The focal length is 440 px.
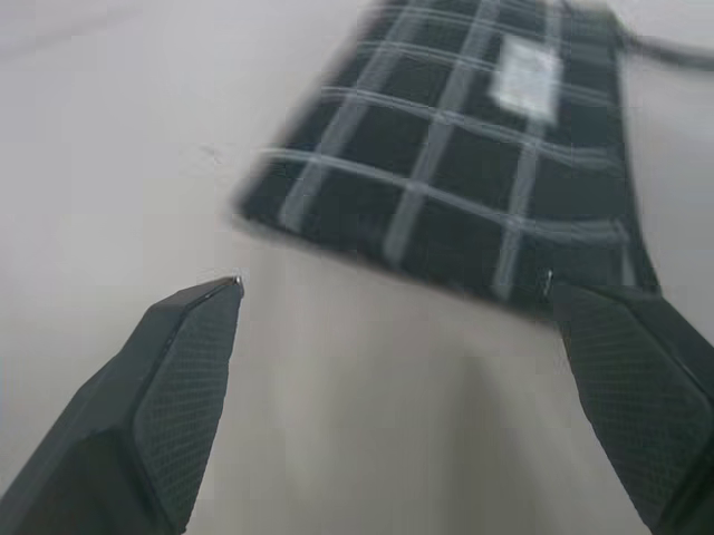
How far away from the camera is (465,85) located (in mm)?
178

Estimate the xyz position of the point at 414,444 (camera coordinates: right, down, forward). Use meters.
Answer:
(0.013, 0.042, 0.104)

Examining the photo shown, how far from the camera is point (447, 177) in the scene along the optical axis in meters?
0.148

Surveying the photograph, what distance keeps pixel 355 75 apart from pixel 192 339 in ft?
0.476

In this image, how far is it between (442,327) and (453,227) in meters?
0.033

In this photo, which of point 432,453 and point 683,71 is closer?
point 432,453

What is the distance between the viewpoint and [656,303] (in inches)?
2.80

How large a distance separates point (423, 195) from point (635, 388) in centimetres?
8.9

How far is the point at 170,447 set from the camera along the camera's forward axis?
0.210ft

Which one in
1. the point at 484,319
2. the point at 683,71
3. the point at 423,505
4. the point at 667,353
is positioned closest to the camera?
the point at 667,353

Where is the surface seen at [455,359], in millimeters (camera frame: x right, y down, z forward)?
(26, 25, 117)

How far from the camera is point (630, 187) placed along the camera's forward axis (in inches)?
6.35

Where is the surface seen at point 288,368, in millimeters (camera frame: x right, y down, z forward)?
(-18, 26, 112)

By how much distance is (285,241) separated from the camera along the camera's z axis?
0.462ft

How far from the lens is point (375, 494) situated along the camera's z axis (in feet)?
0.314

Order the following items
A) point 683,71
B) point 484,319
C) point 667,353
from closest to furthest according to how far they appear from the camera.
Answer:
point 667,353, point 484,319, point 683,71

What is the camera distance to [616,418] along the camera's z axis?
2.94 inches

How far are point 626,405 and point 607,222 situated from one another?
8.9 cm

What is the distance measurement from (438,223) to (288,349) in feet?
0.198

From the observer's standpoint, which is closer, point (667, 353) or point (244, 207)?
point (667, 353)

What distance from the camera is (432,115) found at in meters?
0.165

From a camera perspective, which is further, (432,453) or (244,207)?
(244,207)
